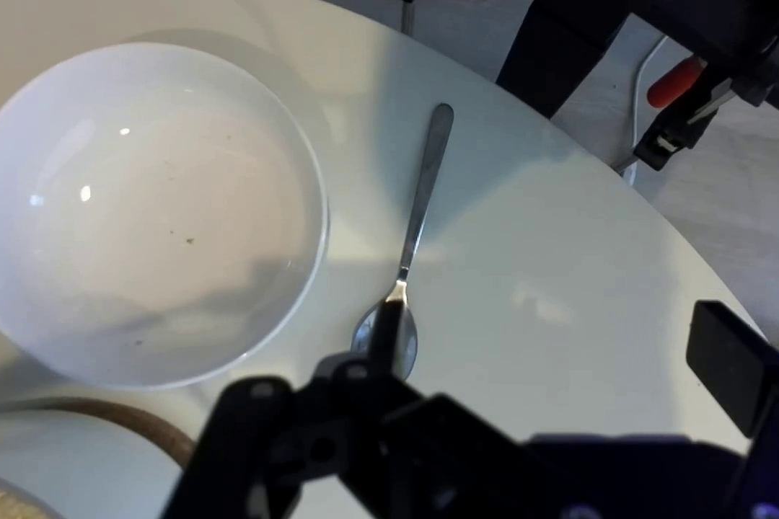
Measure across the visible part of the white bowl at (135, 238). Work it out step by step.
True size ~ 17.8 cm
Edges: (153, 44), (153, 388)
Size in pixels = 388 - 44 = 344 px
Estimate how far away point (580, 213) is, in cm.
35.1
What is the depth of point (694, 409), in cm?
35.3
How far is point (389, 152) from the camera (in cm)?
33.9
